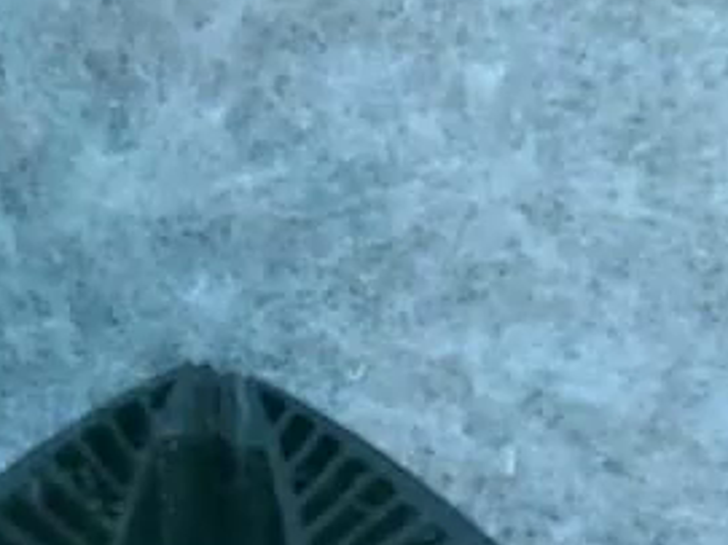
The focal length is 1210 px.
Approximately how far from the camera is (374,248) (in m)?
0.13

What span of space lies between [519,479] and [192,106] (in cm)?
5.4

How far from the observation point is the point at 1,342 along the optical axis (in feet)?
0.43

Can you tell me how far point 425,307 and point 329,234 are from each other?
13 mm

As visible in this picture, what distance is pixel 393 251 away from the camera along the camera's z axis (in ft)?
0.43

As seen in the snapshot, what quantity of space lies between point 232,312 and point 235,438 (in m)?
0.02

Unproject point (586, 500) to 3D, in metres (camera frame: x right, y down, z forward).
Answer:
(0.023, 0.024, 0.131)

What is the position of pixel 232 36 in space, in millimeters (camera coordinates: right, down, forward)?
(-15, -27, 134)

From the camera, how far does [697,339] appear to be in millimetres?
131

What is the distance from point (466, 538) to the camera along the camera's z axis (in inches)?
3.97

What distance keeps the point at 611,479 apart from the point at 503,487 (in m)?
0.01

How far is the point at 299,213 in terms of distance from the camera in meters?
0.13

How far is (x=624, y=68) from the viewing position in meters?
0.13

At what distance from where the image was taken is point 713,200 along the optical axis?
13.2 cm

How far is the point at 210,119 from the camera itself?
13.3 cm

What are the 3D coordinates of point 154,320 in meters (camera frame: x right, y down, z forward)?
(-0.023, 0.005, 0.133)

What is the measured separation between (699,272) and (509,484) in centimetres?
3.0

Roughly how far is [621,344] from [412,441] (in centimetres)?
2.4
